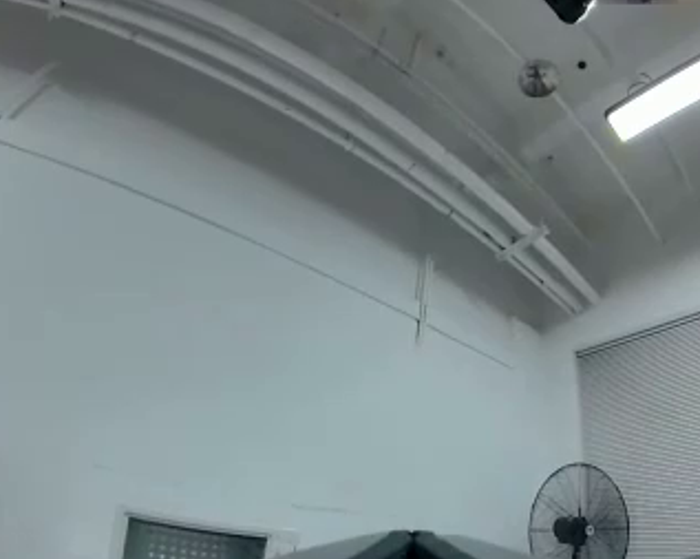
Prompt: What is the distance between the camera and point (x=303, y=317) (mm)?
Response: Around 1576 millimeters.

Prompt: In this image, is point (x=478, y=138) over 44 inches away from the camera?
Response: Yes.

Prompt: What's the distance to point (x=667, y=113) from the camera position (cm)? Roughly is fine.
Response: Point (x=667, y=113) sits about 120 centimeters away.

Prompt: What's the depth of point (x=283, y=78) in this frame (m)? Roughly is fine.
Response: Depth: 1.60 meters.

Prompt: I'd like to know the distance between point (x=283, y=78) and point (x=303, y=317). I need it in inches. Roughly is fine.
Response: ~46 inches

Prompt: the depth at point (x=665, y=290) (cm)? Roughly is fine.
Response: Point (x=665, y=290) sits about 178 centimeters away.

